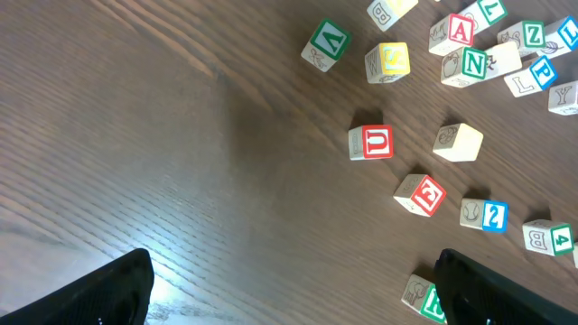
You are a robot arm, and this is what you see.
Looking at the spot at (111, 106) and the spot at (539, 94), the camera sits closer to the spot at (111, 106).
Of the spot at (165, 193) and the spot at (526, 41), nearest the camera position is the spot at (165, 193).
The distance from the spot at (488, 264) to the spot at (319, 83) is 28 cm.
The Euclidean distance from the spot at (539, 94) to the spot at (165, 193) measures 44 cm.
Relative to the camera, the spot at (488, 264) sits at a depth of 33 cm.
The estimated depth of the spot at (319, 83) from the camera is 29 cm.
